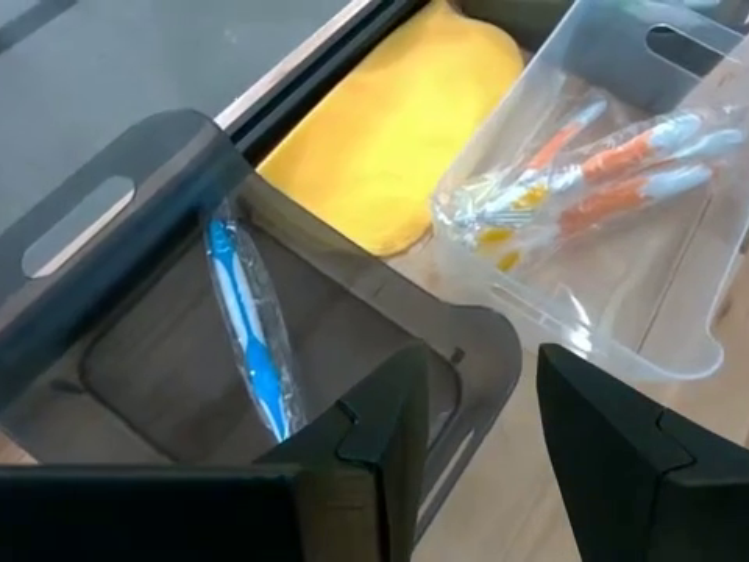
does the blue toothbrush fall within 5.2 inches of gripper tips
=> No
